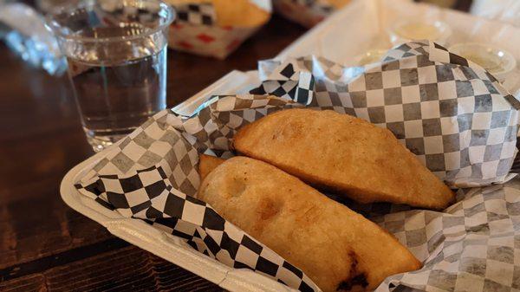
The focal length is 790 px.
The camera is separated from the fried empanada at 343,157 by 49.8 centimetres.
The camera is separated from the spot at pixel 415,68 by 54.3 centimetres.
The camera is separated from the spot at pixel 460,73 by 53.2 centimetres.
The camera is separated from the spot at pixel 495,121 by 52.1 centimetres.
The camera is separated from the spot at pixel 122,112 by 62.5 centimetres.
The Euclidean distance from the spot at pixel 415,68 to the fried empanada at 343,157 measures 9.2 centimetres.
